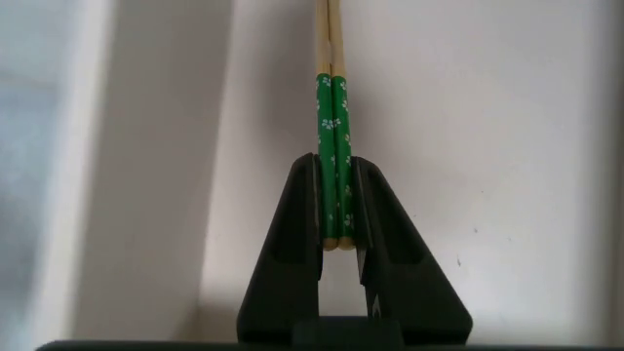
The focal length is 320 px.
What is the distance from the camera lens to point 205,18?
24.7 centimetres

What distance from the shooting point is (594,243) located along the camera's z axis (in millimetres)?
237

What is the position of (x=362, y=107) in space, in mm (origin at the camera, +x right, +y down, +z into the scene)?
(43, -56, 269)

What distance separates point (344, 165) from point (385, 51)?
16.7cm

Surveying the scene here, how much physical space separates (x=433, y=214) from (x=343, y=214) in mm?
156

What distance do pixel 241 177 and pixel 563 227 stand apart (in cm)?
26.0

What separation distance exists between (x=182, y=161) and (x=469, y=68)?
23.6 centimetres

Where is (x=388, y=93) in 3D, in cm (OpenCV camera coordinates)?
(6.5, -6.8, 26.6)

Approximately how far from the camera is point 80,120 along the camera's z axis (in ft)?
0.524

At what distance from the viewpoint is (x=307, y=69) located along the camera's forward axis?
0.277 metres

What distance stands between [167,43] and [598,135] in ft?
1.028

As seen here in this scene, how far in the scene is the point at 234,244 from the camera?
0.280 metres

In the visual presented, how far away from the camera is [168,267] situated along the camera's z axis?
0.232 metres

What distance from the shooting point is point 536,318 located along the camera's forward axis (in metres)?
0.244

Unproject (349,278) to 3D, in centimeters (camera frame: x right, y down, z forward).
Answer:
(3.2, 8.5, 26.2)

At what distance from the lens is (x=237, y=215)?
11.10 inches

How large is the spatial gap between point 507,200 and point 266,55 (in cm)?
23.3

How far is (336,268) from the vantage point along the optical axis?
0.263 metres
